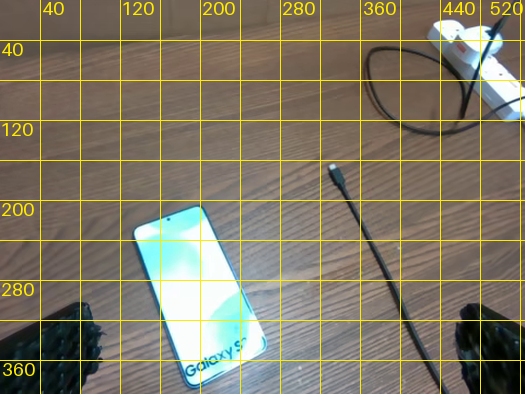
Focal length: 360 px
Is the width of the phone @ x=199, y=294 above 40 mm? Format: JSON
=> {"answer": true}
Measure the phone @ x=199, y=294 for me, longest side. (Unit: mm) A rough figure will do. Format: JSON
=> {"answer_mm": 157}
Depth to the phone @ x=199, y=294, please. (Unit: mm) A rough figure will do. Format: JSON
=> {"answer_mm": 328}
